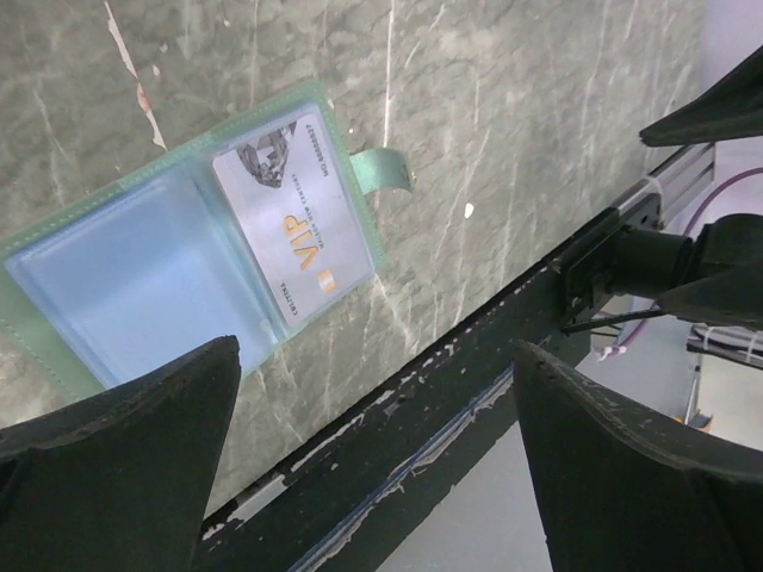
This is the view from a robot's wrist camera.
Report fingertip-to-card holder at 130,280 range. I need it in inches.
4.2 inches
